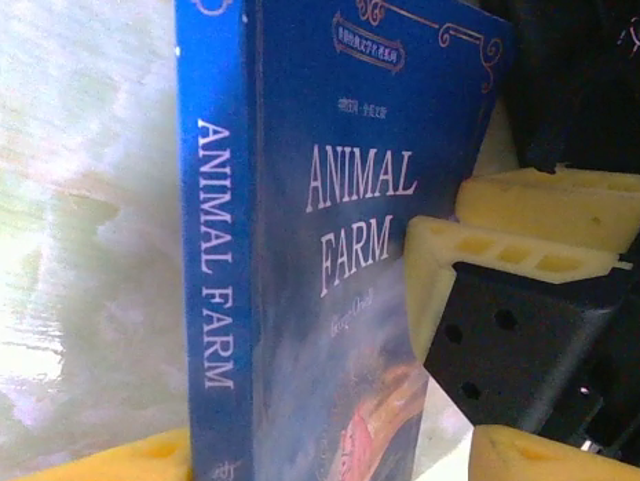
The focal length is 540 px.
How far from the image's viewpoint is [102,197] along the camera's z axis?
13.6 cm

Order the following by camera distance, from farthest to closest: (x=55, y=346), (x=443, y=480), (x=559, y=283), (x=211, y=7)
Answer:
(x=443, y=480) > (x=55, y=346) > (x=559, y=283) > (x=211, y=7)

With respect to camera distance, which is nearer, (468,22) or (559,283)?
(559,283)

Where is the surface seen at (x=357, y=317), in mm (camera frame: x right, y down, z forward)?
(9, 19, 132)

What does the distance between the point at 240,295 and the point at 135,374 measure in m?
0.11

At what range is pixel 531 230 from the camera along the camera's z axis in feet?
0.55

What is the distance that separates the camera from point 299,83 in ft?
0.28

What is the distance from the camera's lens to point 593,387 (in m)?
0.12

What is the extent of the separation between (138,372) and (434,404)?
0.13 m

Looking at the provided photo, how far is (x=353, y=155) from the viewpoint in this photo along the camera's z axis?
11.4 centimetres

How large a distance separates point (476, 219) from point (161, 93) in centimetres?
10.6

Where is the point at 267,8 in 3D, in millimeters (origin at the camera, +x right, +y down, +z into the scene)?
(-7, -30, 71)

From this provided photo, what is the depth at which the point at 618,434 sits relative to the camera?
0.12 meters

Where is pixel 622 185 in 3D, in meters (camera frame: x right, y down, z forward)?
(0.091, -0.017, 0.158)

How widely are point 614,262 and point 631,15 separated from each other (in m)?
0.08

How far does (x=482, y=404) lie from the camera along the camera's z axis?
5.47 inches

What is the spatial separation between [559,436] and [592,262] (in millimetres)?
43

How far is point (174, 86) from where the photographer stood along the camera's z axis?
0.14 metres

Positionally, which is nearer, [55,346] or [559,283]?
[559,283]

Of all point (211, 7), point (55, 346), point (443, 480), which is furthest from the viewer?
point (443, 480)

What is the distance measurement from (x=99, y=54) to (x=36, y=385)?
8.5 cm

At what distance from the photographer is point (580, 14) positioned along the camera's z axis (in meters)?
0.15

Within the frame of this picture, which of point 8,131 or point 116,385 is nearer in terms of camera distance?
point 8,131
